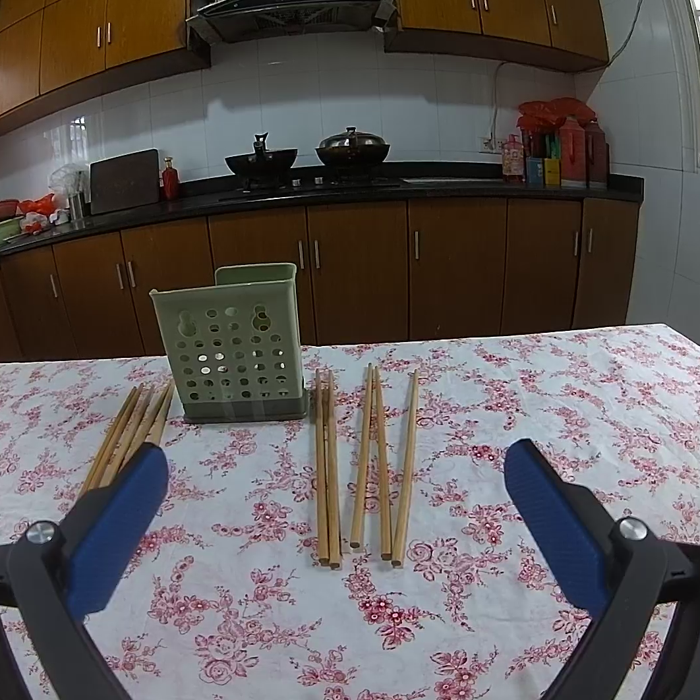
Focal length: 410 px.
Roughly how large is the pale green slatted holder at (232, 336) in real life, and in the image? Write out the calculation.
Real size ≈ 15.6 cm
Edges: (222, 268), (236, 421)
Apparent size = √((236 - 222)² + (421 - 268)²) = 154 px
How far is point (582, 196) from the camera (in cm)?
145.4
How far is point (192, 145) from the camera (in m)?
1.83
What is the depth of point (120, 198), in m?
1.83
